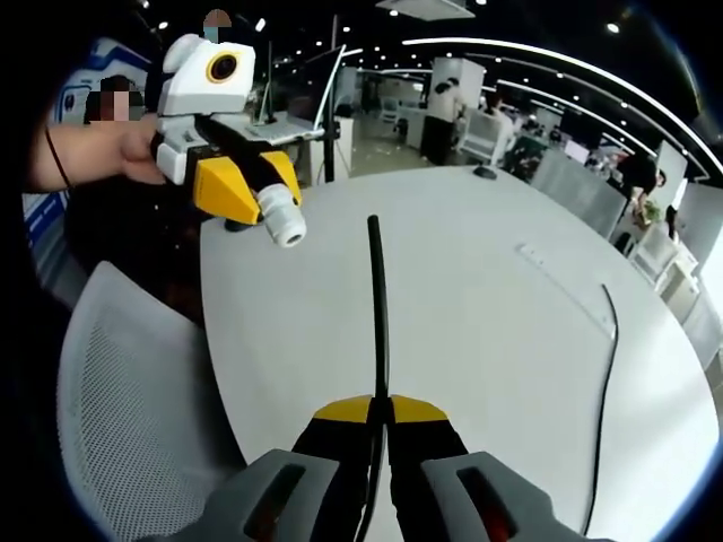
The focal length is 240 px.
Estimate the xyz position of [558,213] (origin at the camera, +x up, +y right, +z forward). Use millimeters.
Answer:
(248, 697, 669)

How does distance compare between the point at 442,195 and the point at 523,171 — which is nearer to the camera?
the point at 442,195

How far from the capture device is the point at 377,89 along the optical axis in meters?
3.924

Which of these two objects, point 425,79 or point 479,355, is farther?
point 425,79

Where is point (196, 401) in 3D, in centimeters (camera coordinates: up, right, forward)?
(-14.8, -21.5, 20.4)

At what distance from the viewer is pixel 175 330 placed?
25.1 centimetres

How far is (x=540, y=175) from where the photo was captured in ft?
2.617

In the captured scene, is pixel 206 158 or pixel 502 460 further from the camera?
pixel 502 460

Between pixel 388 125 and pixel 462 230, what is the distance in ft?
14.906

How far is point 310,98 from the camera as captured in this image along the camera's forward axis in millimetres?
492

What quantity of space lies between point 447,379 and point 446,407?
3.4 cm

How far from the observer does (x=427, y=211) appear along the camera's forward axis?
20.60 inches

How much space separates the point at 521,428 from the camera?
0.197m

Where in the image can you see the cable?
[379,306]

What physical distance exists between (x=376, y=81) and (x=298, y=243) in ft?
17.622

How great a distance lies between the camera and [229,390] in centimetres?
21.5

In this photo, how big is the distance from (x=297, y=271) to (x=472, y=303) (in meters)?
0.270

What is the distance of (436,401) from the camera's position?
0.752 ft
